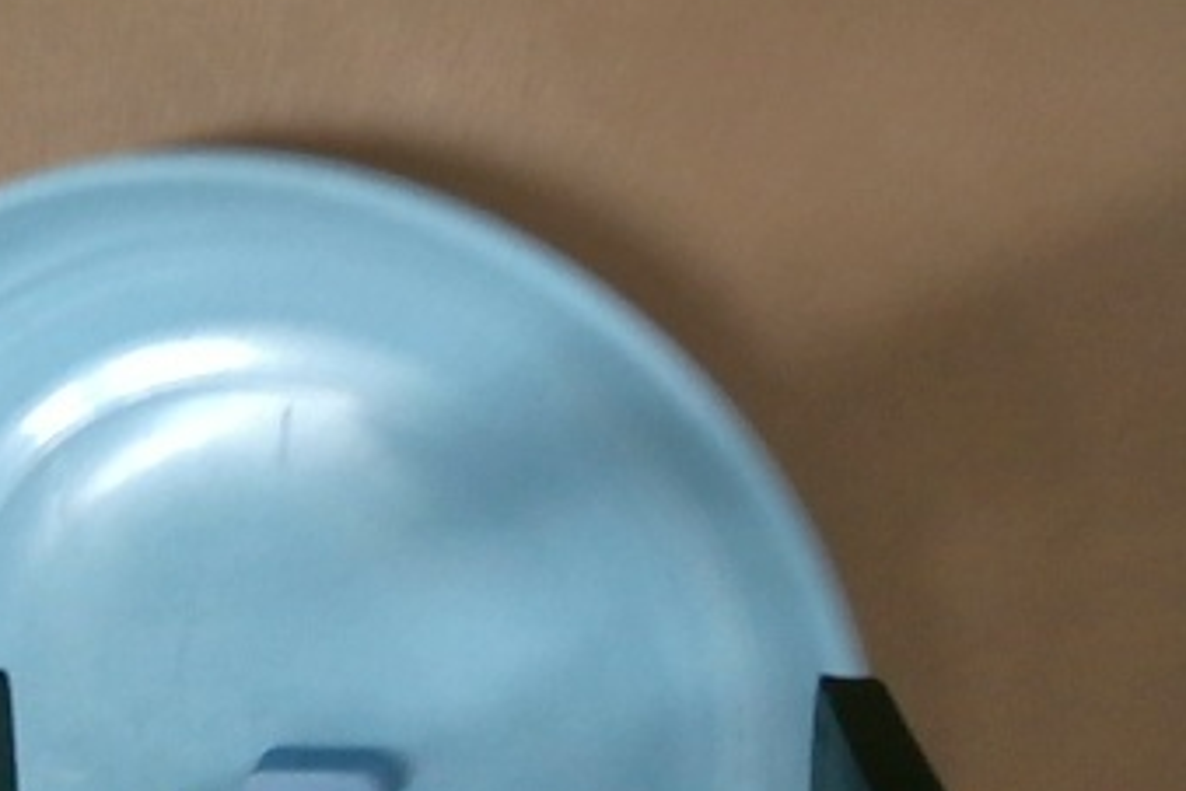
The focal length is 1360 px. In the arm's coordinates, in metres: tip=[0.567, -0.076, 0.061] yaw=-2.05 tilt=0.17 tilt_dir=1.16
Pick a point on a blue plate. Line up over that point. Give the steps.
Blue plate: at (257, 453)
Going straight down, the gripper lands at: (497, 581)
Offset right in the picture: about -0.041 m
Offset up in the picture: about 0.020 m
Picture right, in the arm's axes = (cos(yaw), sin(yaw)) = (cos(-2.05), sin(-2.05)) = (-0.461, -0.887)
Picture up, in the arm's axes = (-sin(yaw), cos(yaw)) = (0.887, -0.461)
Move = offset right * picture right + offset up * picture up = -0.041 * (-0.461, -0.887) + 0.020 * (0.887, -0.461) = (0.037, 0.027) m
New position = tip + move = (0.567, -0.076) + (0.037, 0.027) = (0.604, -0.049) m
Distance to move = sqrt(0.037^2 + 0.027^2) = 0.046 m
Lined up to begin with (within 0.02 m)? 0.046 >= 0.02, so no
